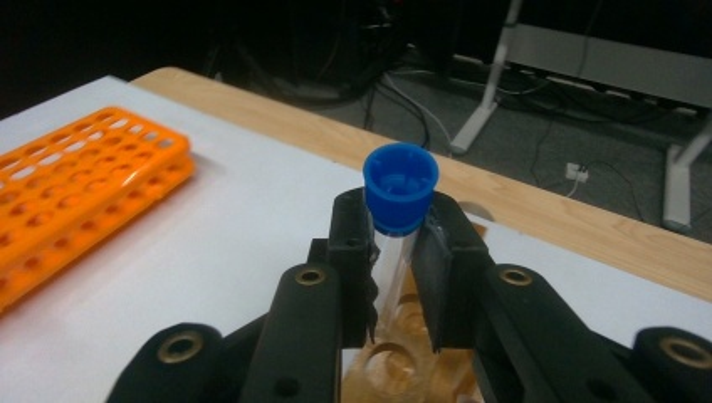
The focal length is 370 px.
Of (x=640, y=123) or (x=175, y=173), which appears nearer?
(x=175, y=173)

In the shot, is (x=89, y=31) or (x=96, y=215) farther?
(x=89, y=31)

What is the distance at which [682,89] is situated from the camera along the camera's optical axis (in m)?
1.263

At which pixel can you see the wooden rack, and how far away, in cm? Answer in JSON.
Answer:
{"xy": [395, 360], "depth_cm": 22.3}

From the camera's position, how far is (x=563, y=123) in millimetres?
1620

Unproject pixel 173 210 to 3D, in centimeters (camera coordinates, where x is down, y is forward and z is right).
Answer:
(0.9, 34.5, -17.2)

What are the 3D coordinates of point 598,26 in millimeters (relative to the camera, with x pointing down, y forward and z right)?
(-721, 1491, 1002)

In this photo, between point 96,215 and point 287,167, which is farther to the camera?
point 287,167

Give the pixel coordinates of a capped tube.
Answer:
(400, 193)

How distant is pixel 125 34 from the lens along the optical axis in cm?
118.9

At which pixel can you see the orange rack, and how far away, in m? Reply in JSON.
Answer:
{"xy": [76, 183], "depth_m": 0.300}

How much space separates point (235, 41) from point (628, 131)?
1712 mm

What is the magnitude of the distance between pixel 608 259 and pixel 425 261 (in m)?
0.331

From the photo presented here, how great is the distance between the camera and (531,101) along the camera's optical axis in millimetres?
1747

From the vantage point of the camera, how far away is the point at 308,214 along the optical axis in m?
0.344

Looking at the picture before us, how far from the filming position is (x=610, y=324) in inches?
10.54

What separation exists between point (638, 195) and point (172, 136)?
153.0 cm

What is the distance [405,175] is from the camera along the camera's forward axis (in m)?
0.082

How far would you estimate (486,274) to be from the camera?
0.072m

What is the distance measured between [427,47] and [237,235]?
167.6cm
